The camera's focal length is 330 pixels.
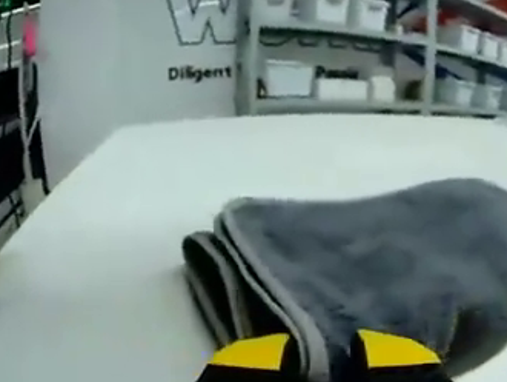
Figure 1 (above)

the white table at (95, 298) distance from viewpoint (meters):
0.2
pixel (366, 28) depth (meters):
2.1
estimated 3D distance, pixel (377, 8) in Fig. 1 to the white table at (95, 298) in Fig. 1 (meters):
2.6
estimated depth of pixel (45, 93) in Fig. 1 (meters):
2.1
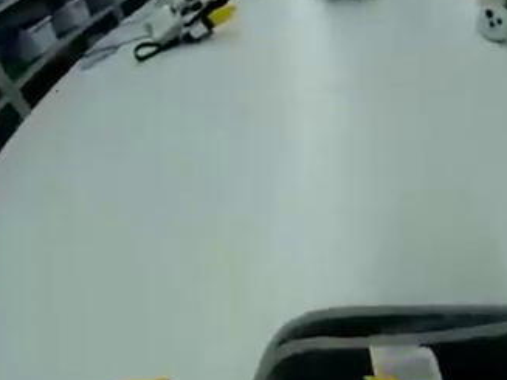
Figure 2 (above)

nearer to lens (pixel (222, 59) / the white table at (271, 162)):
white table at (271, 162)
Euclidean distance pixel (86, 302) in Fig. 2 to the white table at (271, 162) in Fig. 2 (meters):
0.2
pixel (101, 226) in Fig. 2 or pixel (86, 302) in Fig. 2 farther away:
pixel (101, 226) in Fig. 2
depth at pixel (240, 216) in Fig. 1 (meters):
0.2
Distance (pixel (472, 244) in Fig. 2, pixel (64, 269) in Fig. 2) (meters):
0.4
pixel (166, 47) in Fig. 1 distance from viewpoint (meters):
2.4
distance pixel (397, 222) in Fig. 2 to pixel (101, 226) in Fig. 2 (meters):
0.3
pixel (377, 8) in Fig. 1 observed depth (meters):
2.1
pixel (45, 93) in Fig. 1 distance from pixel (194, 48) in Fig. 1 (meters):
1.3
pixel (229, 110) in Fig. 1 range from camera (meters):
2.7
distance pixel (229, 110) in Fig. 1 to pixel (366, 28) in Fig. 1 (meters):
1.3
